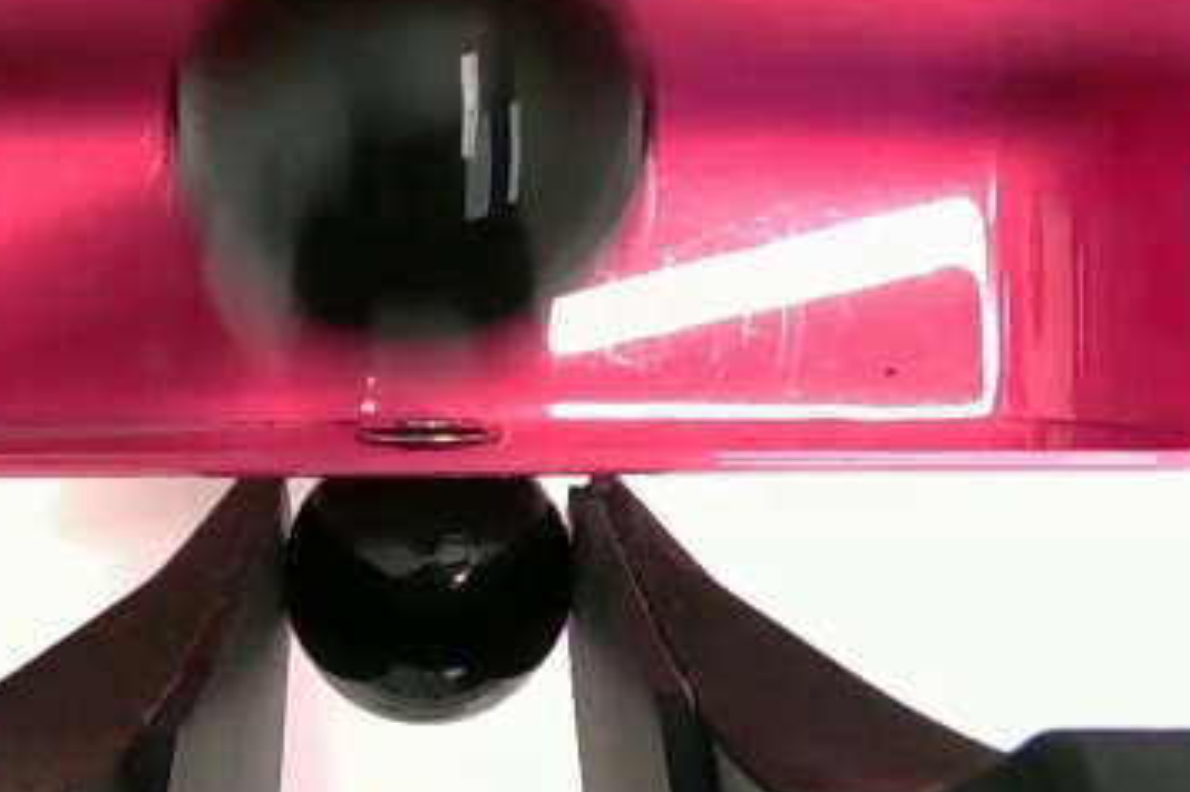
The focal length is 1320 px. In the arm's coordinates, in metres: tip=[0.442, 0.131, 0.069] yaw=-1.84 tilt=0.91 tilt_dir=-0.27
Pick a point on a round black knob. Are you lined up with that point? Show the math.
Round black knob: at (429, 583)
Where the gripper would land if lowered vertically: (433, 504)
Error right in the image ~ 0.000 m
Error up in the image ~ -0.004 m
Image right, in the arm's axes = (cos(yaw), sin(yaw)) = (cos(-1.84), sin(-1.84)) = (-0.266, -0.964)
Image up, in the arm's axes = (-sin(yaw), cos(yaw)) = (0.964, -0.266)
Move = error right * image right + error up * image up = 0.000 * (-0.266, -0.964) + (-0.004) * (0.964, -0.266) = (-0.004, 0.001) m
New position = tip + move = (0.442, 0.131) + (-0.004, 0.001) = (0.438, 0.132) m
Distance to move = sqrt((-0.004)**2 + 0.001**2) = 0.004 m
Lined up (within 0.02 m)? 0.004 < 0.02, so yes
